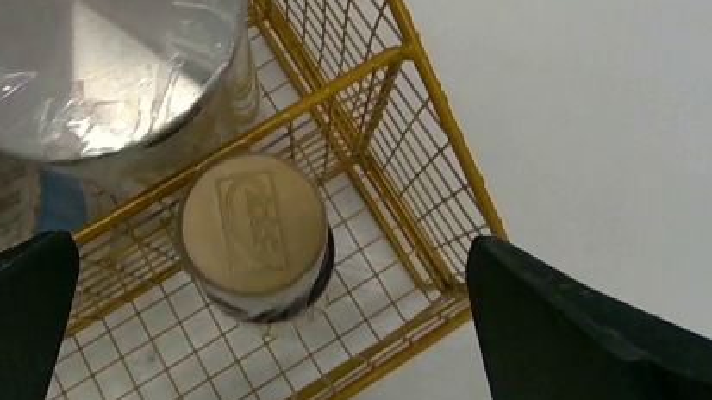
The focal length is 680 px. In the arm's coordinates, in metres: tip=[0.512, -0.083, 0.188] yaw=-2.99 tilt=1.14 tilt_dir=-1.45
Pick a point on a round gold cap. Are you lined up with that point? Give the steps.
Round gold cap: at (252, 212)
Going straight down, the gripper lands at: (271, 248)
Gap right in the image ≈ -0.004 m
Gap up in the image ≈ 0.004 m
Image right, in the arm's axes = (cos(yaw), sin(yaw)) = (cos(-2.99), sin(-2.99)) = (-0.989, -0.151)
Image up, in the arm's axes = (-sin(yaw), cos(yaw)) = (0.151, -0.989)
Move = gap right × image right + gap up × image up = -0.004 × (-0.989, -0.151) + 0.004 × (0.151, -0.989) = (0.005, -0.003) m
Goal = tip + move = (0.512, -0.083) + (0.005, -0.003) = (0.517, -0.086) m
Distance to move = √(0.005² + (-0.003)²) = 0.006 m
Lined up (within 0.02 m)? 0.006 < 0.02, so yes
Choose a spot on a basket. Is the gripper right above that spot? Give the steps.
Basket: at (171, 393)
Going straight down, the gripper lands at: (271, 248)
Gap right in the image ≈ -0.039 m
Gap up in the image ≈ -0.042 m
Image right, in the arm's axes = (cos(yaw), sin(yaw)) = (cos(-2.99), sin(-2.99)) = (-0.989, -0.151)
Image up, in the arm's axes = (-sin(yaw), cos(yaw)) = (0.151, -0.989)
Move = gap right × image right + gap up × image up = -0.039 × (-0.989, -0.151) + (-0.042) × (0.151, -0.989) = (0.032, 0.047) m
Goal = tip + move = (0.512, -0.083) + (0.032, 0.047) = (0.544, -0.036) m
Distance to move = √(0.032² + 0.047²) = 0.057 m
Lined up (within 0.02 m)? 0.057 ≥ 0.02, so no
